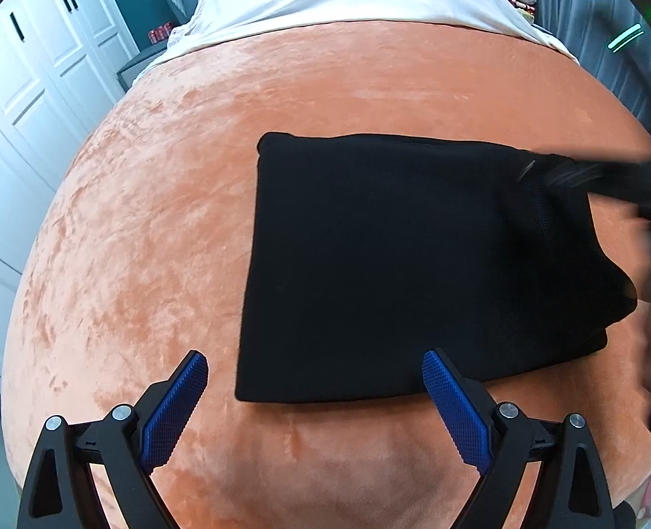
### So how far away from us is pixel (270, 479) in this picture?
Roughly 5.5 in.

### what's the real distance the spot at (404, 267) to pixel (328, 475)
Estimated: 5.8 in.

### Which is farther out, the spot at (404, 267) or the orange plush blanket at (156, 243)?
It would be the orange plush blanket.

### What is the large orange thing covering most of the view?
A plush blanket

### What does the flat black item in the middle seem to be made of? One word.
Fabric

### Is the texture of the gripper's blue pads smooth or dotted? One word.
Dotted

